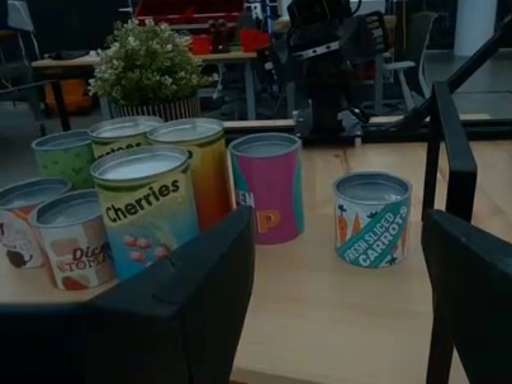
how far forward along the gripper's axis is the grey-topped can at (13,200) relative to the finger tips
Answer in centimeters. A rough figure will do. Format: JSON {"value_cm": 22}
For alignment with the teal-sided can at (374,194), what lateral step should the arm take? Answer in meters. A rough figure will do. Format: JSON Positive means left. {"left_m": -0.04}
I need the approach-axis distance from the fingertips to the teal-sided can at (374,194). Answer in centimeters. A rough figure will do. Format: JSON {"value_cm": 22}
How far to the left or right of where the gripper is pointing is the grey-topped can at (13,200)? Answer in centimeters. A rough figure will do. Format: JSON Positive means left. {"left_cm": 27}
